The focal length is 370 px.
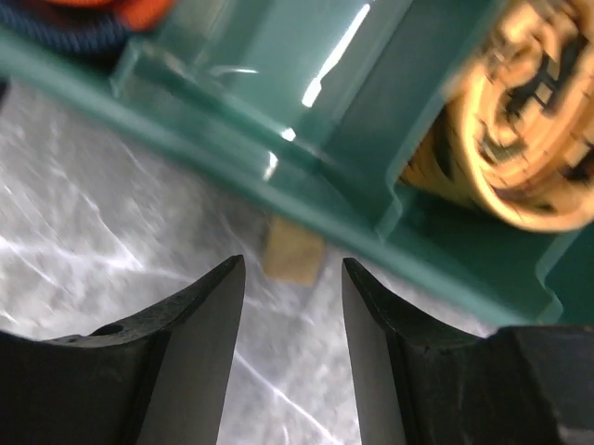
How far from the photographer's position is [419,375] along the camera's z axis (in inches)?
1.96

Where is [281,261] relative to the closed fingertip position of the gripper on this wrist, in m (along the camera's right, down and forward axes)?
(-0.004, -0.001, 0.006)

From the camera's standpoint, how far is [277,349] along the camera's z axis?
0.590 ft

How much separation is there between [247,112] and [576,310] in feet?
0.52

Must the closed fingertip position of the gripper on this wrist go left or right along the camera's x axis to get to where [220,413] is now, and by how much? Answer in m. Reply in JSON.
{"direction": "left", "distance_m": 0.021}

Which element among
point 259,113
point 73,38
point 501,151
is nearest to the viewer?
point 73,38

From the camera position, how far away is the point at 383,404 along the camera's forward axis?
69mm

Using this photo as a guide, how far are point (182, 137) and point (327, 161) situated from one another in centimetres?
8.2

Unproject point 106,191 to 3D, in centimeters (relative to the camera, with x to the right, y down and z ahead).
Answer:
(-7.7, -1.1, 14.2)

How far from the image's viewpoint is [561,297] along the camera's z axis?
158 mm

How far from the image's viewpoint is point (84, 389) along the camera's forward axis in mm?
50

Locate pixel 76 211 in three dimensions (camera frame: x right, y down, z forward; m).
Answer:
(-0.089, -0.003, 0.142)

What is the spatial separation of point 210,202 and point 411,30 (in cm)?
9.9

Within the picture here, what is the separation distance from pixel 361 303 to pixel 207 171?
53 millimetres

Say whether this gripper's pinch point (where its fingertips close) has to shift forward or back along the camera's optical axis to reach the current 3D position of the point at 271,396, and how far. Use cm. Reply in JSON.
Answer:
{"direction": "forward", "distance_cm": 3.8}

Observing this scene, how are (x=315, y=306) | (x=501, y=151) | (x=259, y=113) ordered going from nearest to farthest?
(x=501, y=151) → (x=259, y=113) → (x=315, y=306)

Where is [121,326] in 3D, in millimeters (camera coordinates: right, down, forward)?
(-40, 23, 79)

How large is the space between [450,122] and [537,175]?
4.2 cm

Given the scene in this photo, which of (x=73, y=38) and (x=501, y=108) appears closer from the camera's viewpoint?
(x=73, y=38)

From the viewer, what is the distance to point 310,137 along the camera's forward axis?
14.8cm

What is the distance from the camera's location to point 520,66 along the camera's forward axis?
4.45 inches

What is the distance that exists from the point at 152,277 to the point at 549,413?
153 mm

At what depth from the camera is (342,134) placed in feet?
0.46

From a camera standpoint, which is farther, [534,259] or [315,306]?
[315,306]

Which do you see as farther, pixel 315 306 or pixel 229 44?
pixel 315 306

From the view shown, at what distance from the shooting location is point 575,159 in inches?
4.32

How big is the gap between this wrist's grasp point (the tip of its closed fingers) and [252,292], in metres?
0.03
